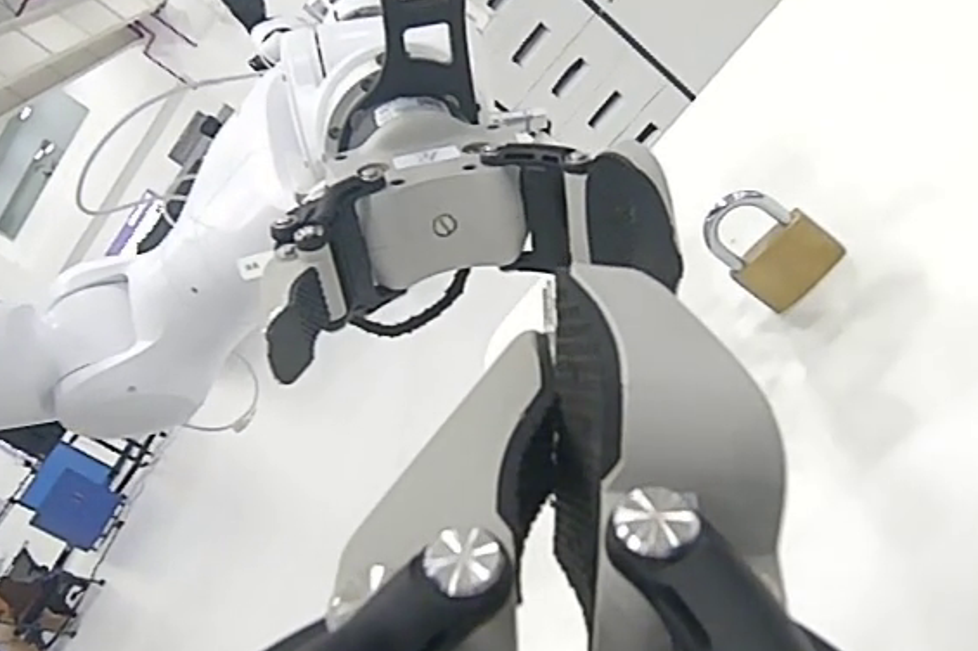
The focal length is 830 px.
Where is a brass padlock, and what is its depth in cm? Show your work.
Pixel: (783, 264)
Edge pixels: (738, 283), (796, 210)
Size in pixels = √((796 - 738)² + (283 - 210)²) = 93 px
Actual size ≈ 4.2 cm
Depth = focal length × actual size / size in pixels = 830 × 4.2 / 93 = 37.5 cm
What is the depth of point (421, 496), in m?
0.097
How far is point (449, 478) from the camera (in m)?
0.099
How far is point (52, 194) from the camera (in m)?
5.579
